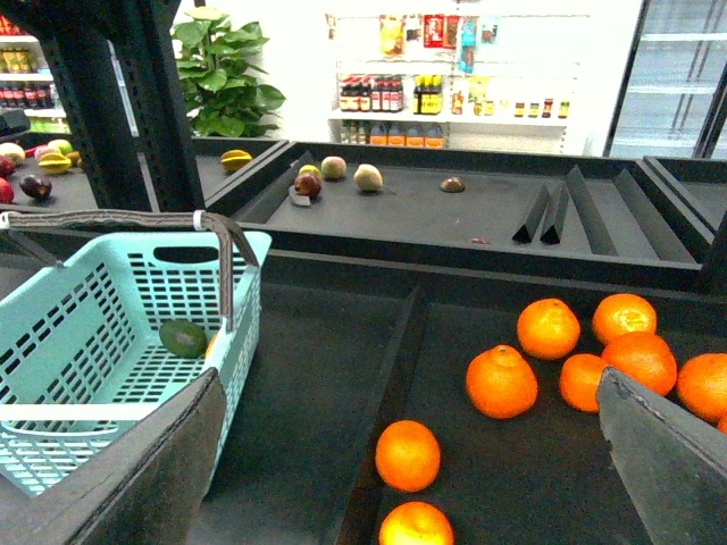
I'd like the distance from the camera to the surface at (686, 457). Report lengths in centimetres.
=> Approx. 7.6 cm
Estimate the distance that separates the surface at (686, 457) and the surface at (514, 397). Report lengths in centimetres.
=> Approx. 54.9 cm
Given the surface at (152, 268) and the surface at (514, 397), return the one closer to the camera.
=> The surface at (514, 397)
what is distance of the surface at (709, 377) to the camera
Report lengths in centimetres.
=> Approx. 57.6 cm
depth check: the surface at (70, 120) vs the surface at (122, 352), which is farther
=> The surface at (70, 120)
